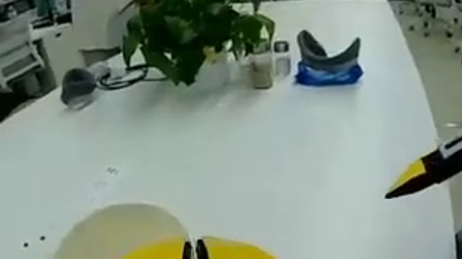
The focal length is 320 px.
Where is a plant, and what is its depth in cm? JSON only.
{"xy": [184, 26], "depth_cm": 71.1}
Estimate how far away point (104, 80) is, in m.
1.104
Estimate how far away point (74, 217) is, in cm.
49.2
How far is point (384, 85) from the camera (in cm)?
69.1
